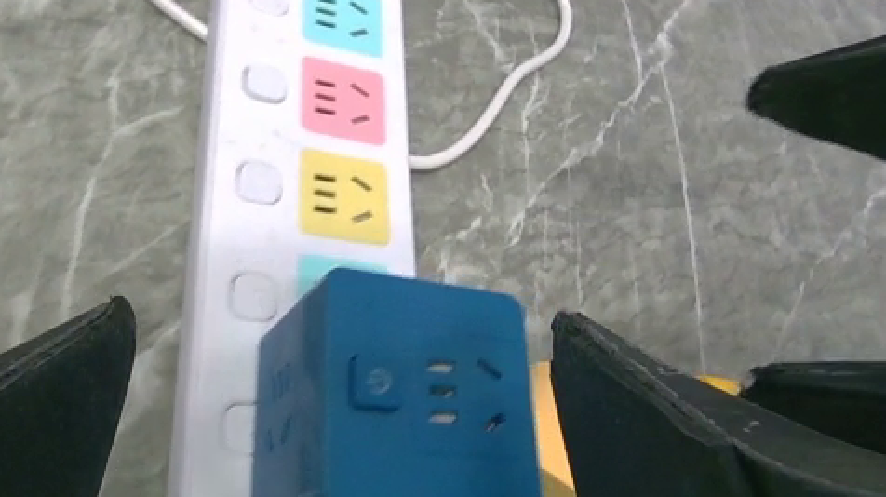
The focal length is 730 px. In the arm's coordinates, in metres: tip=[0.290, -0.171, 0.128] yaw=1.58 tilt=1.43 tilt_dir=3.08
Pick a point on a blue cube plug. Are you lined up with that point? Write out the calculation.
Blue cube plug: at (395, 408)
Where the gripper would land if it went straight down: (232, 425)
Offset right in the picture ≈ 0.024 m
Offset up in the picture ≈ -0.008 m, ignoring height (the point only appears above the landing spot because of the viewpoint)
Picture right, in the arm's axes = (cos(yaw), sin(yaw)) = (cos(1.58), sin(1.58)) = (-0.009, 1.000)
Picture up, in the arm's axes = (-sin(yaw), cos(yaw)) = (-1.000, -0.009)
Move = offset right × picture right + offset up × picture up = 0.024 × (-0.009, 1.000) + (-0.008) × (-1.000, -0.009) = (0.008, 0.024) m
New position = tip + move = (0.290, -0.171) + (0.008, 0.024) = (0.298, -0.147) m
Length of the move = √(0.008² + 0.024²) = 0.025 m
Lined up (within 0.02 m)? 0.025 ≥ 0.02, so no
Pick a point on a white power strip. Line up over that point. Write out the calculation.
White power strip: at (304, 134)
Where the gripper would land if it went straight down: (232, 425)
Offset right in the picture ≈ 0.014 m
Offset up in the picture ≈ 0.107 m
Picture right, in the arm's axes = (cos(yaw), sin(yaw)) = (cos(1.58), sin(1.58)) = (-0.009, 1.000)
Picture up, in the arm's axes = (-sin(yaw), cos(yaw)) = (-1.000, -0.009)
Move = offset right × picture right + offset up × picture up = 0.014 × (-0.009, 1.000) + 0.107 × (-1.000, -0.009) = (-0.107, 0.013) m
New position = tip + move = (0.290, -0.171) + (-0.107, 0.013) = (0.183, -0.158) m
Length of the move = √((-0.107)² + 0.013²) = 0.108 m
Already lined up (within 0.02 m)? 0.108 ≥ 0.02, so no
